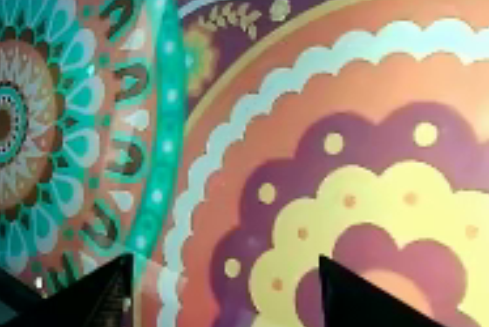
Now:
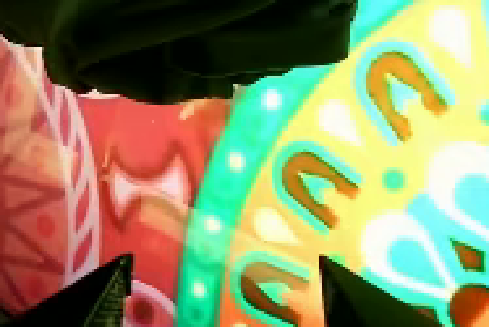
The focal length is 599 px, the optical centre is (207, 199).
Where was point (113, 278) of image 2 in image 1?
on the gripper
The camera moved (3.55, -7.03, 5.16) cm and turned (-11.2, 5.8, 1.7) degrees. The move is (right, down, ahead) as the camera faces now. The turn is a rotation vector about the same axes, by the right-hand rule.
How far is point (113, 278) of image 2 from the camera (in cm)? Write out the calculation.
Same point in image 1: it moves with the camera, so can't triangulate
Estimated depth ≈ 14.9 cm
